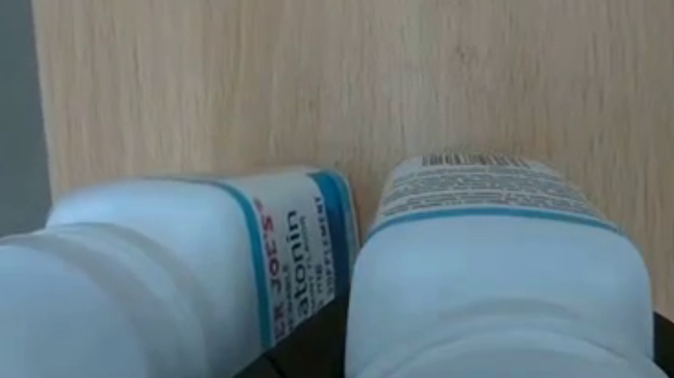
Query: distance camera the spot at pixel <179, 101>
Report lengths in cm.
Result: 16.3 cm
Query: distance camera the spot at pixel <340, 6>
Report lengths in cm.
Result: 14.7 cm
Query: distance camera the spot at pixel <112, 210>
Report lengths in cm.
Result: 8.9 cm
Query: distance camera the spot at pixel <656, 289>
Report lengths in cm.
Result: 12.8 cm
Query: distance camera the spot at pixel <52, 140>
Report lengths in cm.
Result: 17.6 cm
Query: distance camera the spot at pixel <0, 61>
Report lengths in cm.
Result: 122.0 cm
